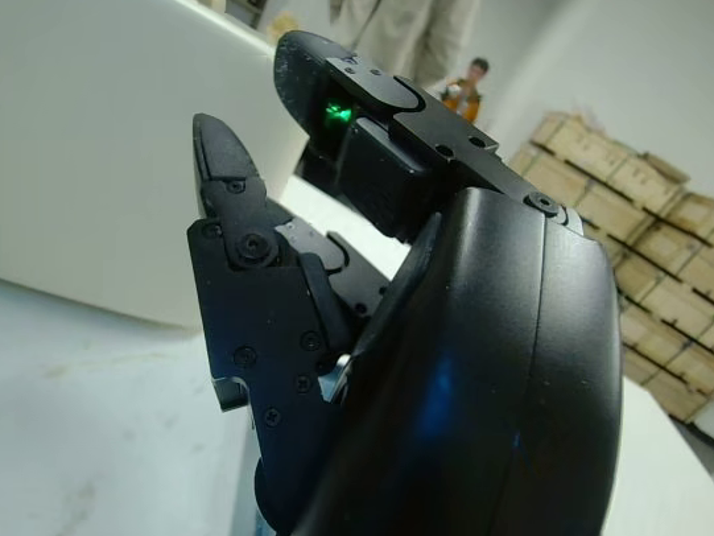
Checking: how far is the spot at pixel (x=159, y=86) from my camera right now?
16.3 cm
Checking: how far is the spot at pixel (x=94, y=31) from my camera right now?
14.8 cm
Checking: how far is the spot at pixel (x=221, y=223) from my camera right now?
8.6 cm
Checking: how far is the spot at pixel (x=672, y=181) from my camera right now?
315.2 cm
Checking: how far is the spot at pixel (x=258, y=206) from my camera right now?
9.1 cm
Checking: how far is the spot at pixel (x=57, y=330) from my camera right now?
18.7 cm
